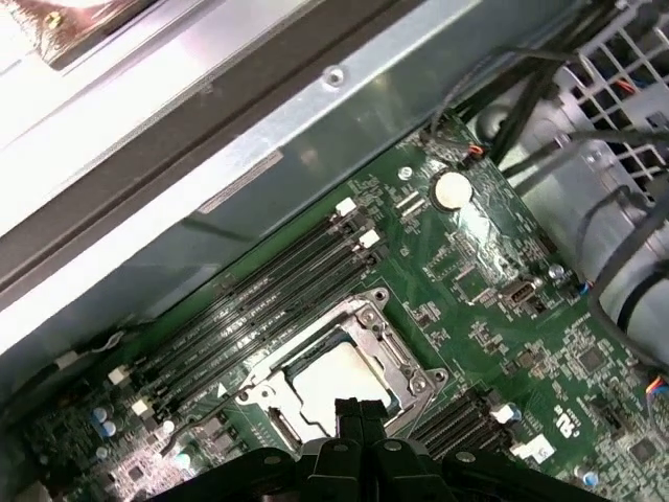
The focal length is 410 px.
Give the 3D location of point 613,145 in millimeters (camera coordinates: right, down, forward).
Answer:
(160, -63, 235)

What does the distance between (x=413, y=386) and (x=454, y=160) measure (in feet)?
0.416

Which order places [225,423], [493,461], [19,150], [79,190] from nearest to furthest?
[79,190], [493,461], [225,423], [19,150]

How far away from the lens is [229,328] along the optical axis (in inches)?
9.01

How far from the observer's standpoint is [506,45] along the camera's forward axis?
196 millimetres

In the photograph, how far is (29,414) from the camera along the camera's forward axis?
0.213 meters

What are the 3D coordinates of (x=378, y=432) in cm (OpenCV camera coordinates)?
(1.4, 5.5, 12.7)

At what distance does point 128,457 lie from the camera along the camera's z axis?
0.229 metres

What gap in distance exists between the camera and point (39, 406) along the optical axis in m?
0.215

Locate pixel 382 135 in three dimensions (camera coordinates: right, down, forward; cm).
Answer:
(2.3, -5.8, 19.9)

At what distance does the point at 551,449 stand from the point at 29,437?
0.291 m

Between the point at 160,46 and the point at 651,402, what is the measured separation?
348 millimetres

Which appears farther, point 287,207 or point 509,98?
point 509,98

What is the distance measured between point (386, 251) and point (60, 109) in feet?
0.727

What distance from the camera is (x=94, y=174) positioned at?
81 mm

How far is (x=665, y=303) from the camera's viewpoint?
244 mm

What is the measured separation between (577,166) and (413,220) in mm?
108

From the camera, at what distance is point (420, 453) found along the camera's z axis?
10.9 cm

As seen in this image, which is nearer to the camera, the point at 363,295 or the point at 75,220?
the point at 75,220

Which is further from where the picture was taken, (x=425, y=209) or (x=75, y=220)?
(x=425, y=209)

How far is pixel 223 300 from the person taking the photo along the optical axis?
0.751ft

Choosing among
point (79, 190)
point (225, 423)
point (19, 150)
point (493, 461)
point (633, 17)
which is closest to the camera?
point (79, 190)

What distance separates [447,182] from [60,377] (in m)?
0.221
